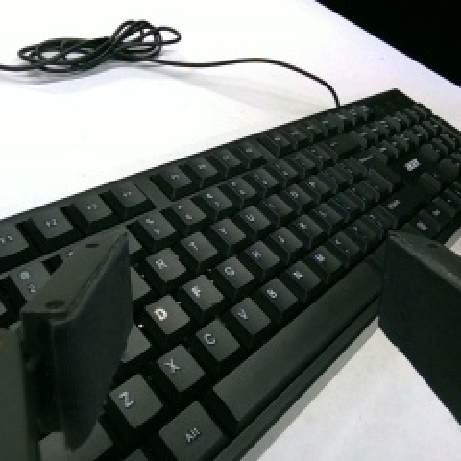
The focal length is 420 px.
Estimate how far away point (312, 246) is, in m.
0.214
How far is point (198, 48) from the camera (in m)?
0.382
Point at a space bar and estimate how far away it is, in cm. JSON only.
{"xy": [258, 379], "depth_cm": 15.5}
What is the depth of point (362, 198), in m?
0.251
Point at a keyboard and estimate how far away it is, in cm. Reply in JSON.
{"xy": [258, 219], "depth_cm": 21.0}
